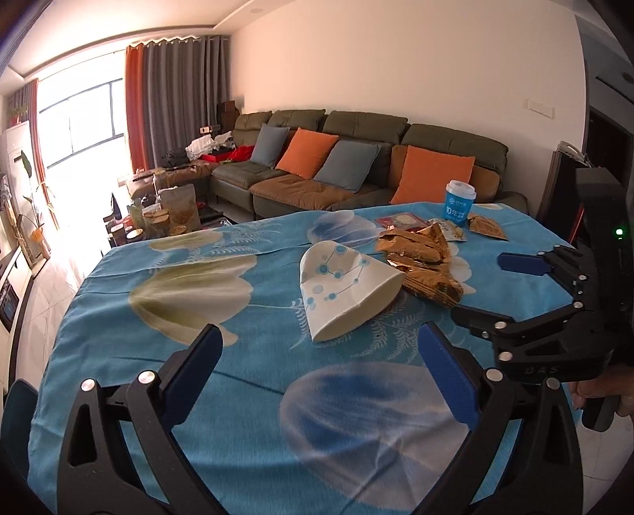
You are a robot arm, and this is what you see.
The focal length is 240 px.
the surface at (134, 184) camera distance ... 1.86 metres
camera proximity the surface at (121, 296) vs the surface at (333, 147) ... the surface at (121, 296)
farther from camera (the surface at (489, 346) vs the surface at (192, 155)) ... the surface at (192, 155)
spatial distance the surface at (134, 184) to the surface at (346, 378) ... 2.66 metres
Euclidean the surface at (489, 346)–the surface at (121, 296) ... 0.41 metres
